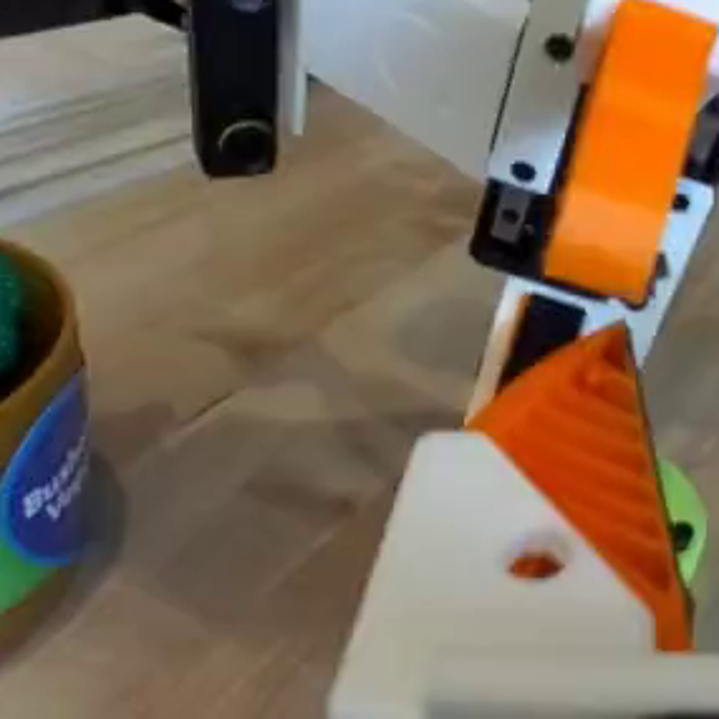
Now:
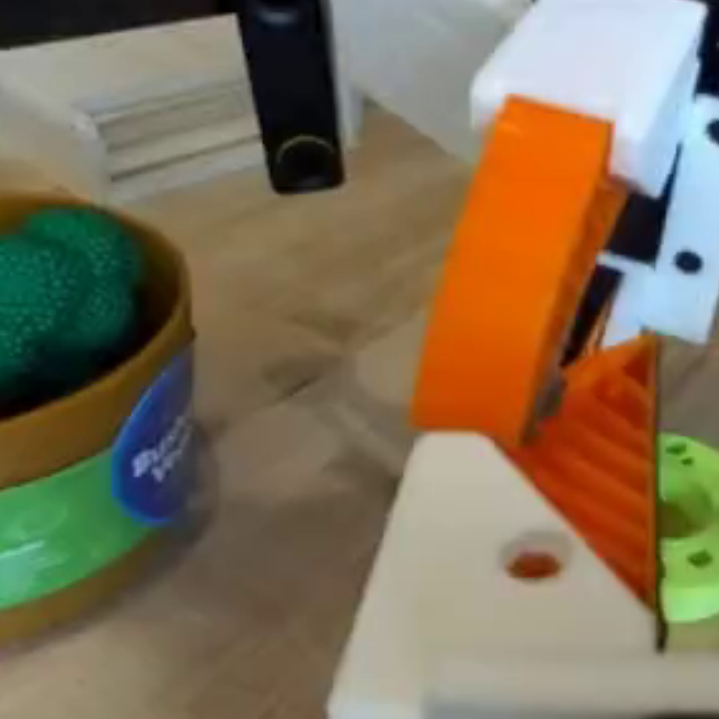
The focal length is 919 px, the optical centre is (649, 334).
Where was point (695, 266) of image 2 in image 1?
moved
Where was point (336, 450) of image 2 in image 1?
[252, 469]
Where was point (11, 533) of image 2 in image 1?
out of view
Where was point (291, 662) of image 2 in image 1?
[211, 698]
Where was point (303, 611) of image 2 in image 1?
[223, 644]
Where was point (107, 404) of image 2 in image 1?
out of view
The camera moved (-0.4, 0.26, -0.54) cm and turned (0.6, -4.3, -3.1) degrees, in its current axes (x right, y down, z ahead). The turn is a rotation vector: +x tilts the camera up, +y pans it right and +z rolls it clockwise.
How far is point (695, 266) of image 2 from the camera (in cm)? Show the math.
Match in image 1: it moved, so can't triangulate
Depth by eye: about 24.4 cm
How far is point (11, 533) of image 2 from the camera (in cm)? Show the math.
Match in image 1: out of view, so can't triangulate
Depth by eye: about 26.9 cm
